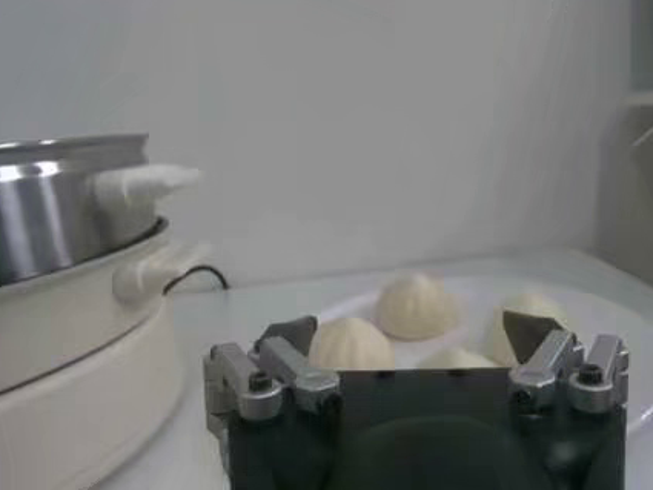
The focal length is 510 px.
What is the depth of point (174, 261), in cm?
36.7
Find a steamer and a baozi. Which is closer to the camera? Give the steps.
Steamer: at (20, 215), depth ≈ 29.1 cm
Baozi: at (418, 304), depth ≈ 50.8 cm
Compare the depths: 29.1 < 50.8
Closer: steamer
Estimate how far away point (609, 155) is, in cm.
81.5
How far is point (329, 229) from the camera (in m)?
0.761
